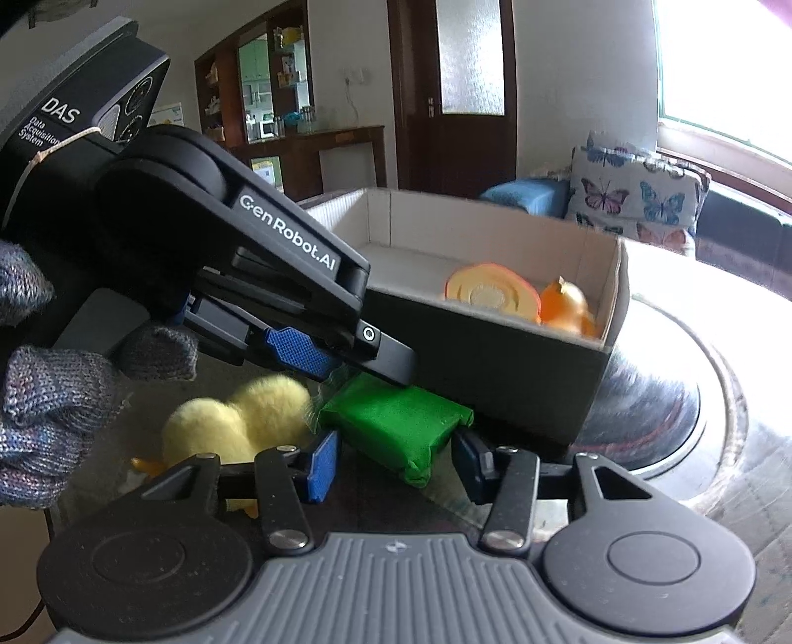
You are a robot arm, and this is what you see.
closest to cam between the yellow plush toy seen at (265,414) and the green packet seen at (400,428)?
The green packet.

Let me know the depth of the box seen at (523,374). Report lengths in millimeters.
181 millimeters, roughly.

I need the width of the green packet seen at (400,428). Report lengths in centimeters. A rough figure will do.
roughly 4 centimeters

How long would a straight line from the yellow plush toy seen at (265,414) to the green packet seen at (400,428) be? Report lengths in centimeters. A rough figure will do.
roughly 7 centimeters

